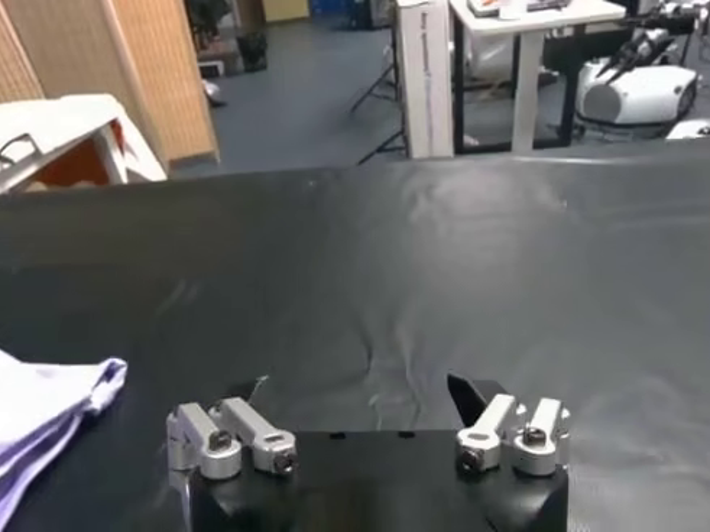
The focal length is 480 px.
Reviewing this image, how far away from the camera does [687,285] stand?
0.362 metres

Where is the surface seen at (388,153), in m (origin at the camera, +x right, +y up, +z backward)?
(0.178, 0.605, -2.600)

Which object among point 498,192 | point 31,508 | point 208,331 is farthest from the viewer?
point 498,192

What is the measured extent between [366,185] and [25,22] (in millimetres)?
2279

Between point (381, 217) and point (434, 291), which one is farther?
point (381, 217)

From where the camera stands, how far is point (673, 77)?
2.421 metres

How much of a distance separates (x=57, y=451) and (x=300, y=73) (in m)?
4.574

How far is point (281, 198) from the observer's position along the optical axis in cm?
56.8

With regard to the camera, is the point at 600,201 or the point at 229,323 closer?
the point at 229,323

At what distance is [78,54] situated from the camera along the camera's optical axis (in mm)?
2067

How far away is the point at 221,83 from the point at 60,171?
3562mm

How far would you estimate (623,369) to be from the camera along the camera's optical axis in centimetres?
30.7

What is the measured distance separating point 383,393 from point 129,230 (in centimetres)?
39.3

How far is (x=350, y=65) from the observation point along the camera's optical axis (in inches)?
172.62

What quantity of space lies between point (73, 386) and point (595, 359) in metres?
0.364

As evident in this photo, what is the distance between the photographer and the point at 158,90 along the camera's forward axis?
2.366m

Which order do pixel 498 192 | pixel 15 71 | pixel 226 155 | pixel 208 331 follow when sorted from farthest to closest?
1. pixel 226 155
2. pixel 15 71
3. pixel 498 192
4. pixel 208 331

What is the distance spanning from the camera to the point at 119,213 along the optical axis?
1.948 feet

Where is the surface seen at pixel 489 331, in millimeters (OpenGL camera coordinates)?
(98, -48, -349)

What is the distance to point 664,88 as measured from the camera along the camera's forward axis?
2417mm

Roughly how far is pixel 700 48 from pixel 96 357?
12.078 ft

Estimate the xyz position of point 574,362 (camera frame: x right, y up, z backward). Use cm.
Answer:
(14.4, -6.3, -31.6)

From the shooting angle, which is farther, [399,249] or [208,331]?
[399,249]
